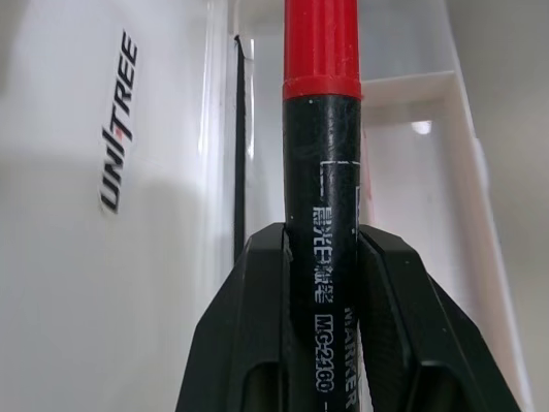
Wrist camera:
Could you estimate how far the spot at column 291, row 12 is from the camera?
Approximately 9.1 cm
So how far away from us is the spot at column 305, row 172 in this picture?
Approximately 8.8 cm
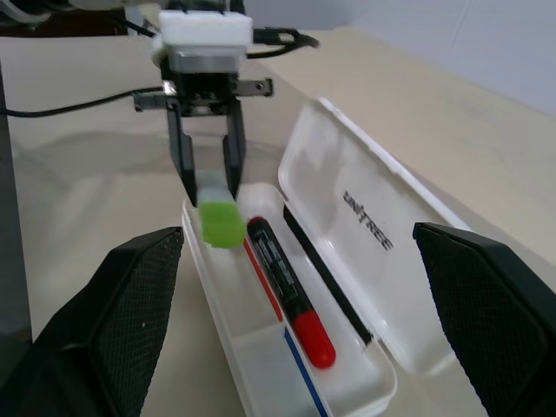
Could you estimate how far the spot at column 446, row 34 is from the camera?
Approximately 71.2 cm
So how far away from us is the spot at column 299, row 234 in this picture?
Approximately 28.5 cm
